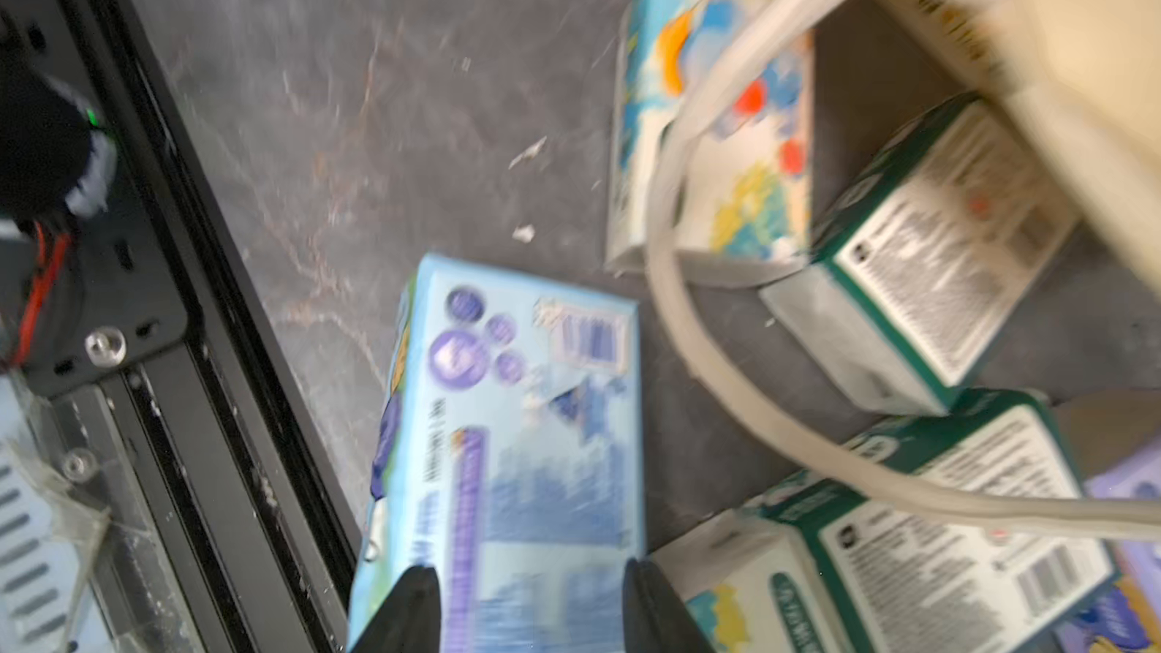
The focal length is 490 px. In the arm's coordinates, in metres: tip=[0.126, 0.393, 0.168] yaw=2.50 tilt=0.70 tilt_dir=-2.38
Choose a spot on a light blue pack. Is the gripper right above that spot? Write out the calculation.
Light blue pack: pixel (508, 460)
Going straight down, the gripper lands at: (499, 511)
Gap right in the picture ≈ 0.004 m
Gap up in the picture ≈ 0.017 m
Picture right, in the arm's axes = (cos(yaw), sin(yaw)) = (cos(2.50), sin(2.50)) = (-0.801, 0.598)
Picture up, in the arm's axes = (-sin(yaw), cos(yaw)) = (-0.598, -0.801)
Move = gap right · picture right + gap up · picture up = 0.004 · (-0.801, 0.598) + 0.017 · (-0.598, -0.801) = (-0.013, -0.011) m
New position = tip + move = (0.126, 0.393) + (-0.013, -0.011) = (0.113, 0.382) m
Length of the move = √((-0.013)² + (-0.011)²) = 0.017 m
Lined up (within 0.02 m)? 0.017 < 0.02, so yes
